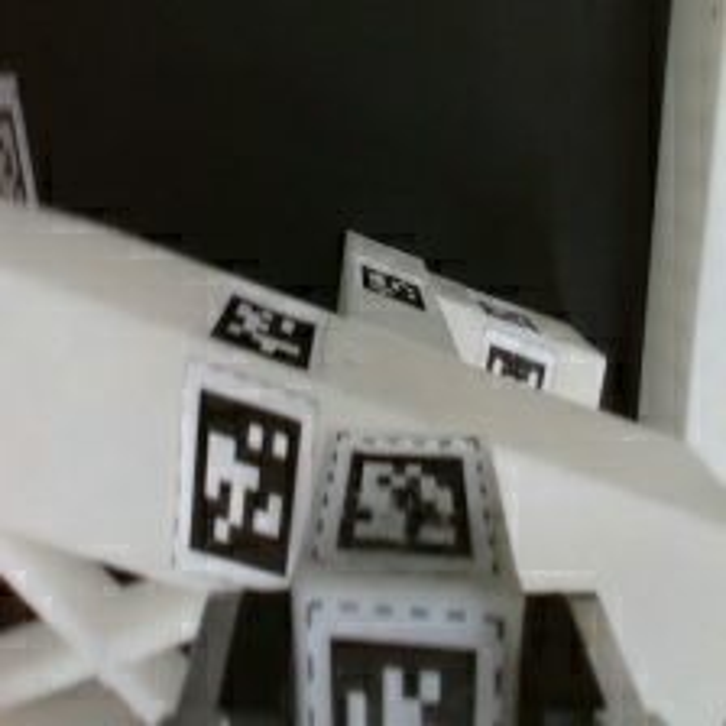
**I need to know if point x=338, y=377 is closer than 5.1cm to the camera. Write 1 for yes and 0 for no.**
0

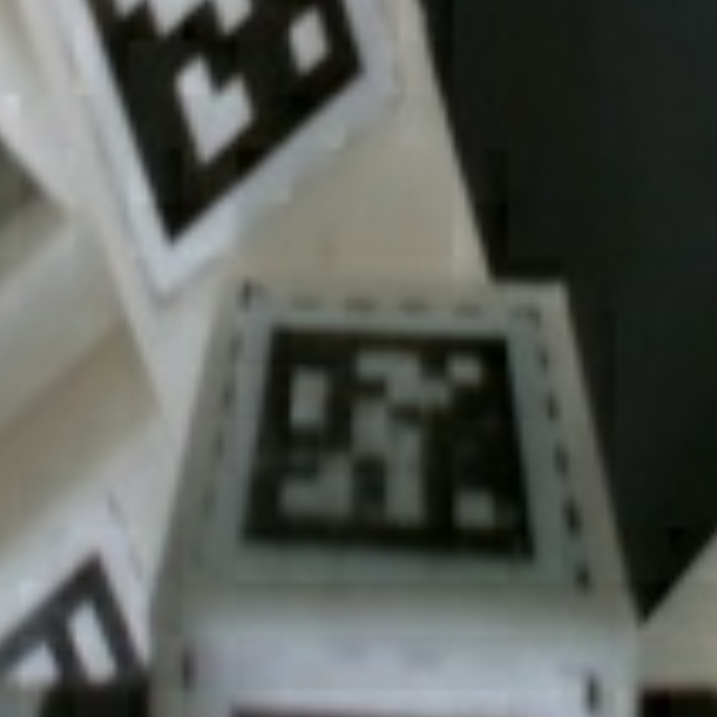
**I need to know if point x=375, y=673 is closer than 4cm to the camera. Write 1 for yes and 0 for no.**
0

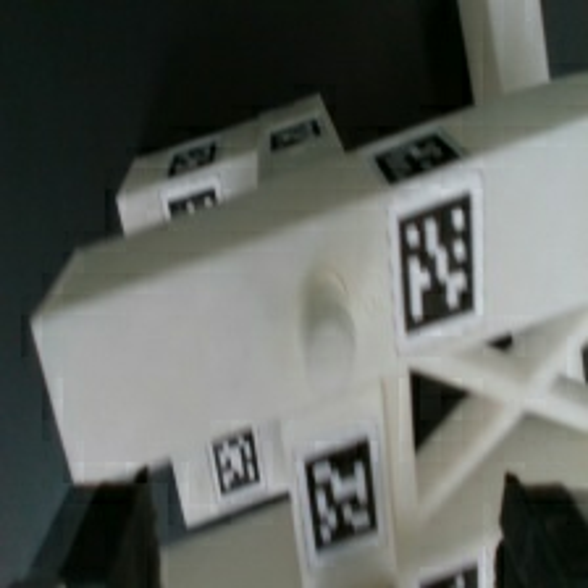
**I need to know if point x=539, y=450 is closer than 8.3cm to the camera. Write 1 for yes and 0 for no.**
0

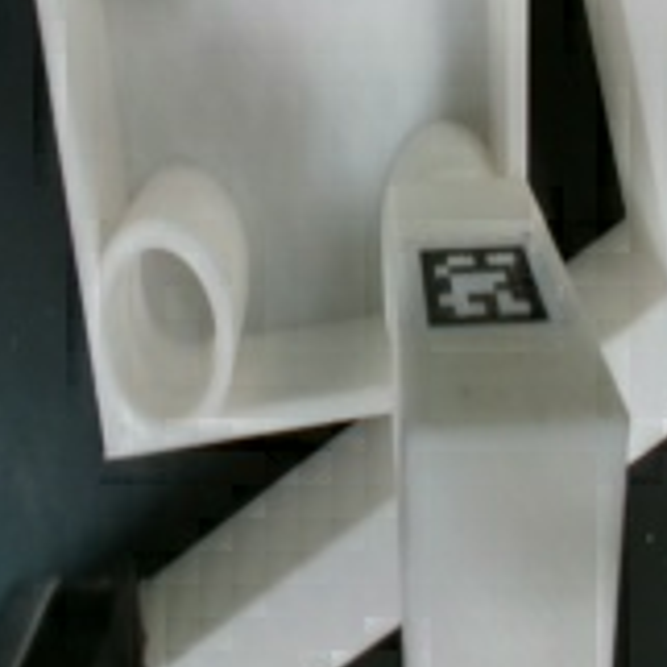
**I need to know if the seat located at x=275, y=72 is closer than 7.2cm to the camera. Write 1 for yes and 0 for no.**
0

